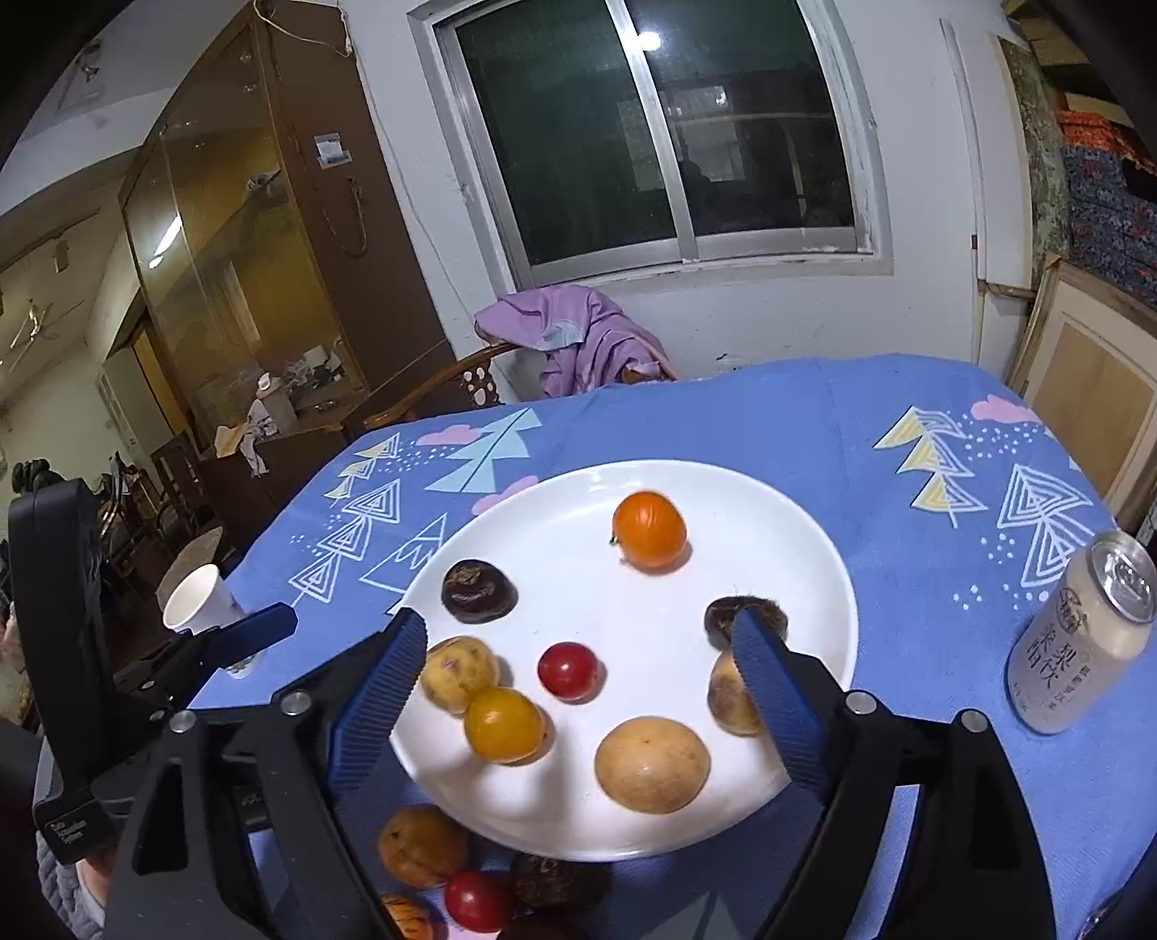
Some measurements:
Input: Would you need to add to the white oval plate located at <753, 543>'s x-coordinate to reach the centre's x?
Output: No
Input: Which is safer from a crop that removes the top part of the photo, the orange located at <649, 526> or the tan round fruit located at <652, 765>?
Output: The tan round fruit
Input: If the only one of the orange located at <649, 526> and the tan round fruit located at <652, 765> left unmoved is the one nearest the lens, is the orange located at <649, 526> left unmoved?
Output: No
